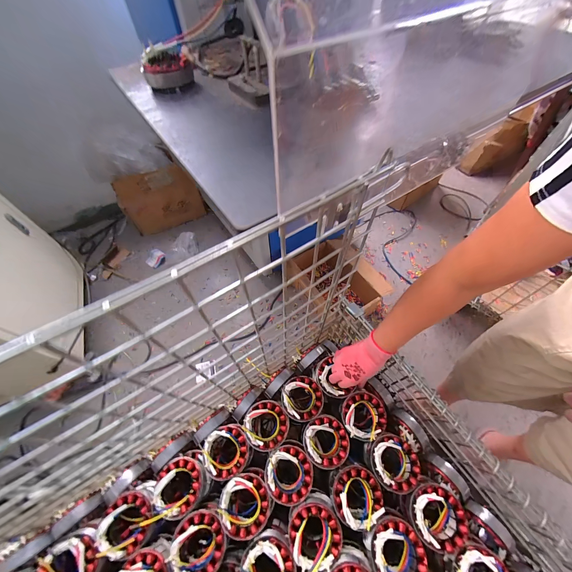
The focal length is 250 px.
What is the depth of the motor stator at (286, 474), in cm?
46.0
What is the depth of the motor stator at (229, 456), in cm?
49.0
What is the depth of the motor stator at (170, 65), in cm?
46.0
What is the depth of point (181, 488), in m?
0.430
